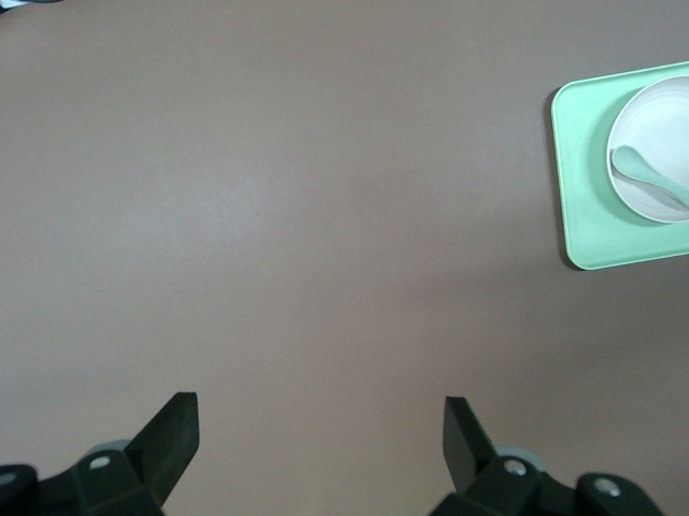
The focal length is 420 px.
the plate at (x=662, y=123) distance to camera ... 570 mm.
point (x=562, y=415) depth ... 628 mm.
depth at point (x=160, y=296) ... 618 mm.
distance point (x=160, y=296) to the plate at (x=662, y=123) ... 753 mm.
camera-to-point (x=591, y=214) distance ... 592 mm.
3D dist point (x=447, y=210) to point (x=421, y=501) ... 452 mm.
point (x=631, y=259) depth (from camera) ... 598 mm.
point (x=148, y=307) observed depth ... 621 mm.
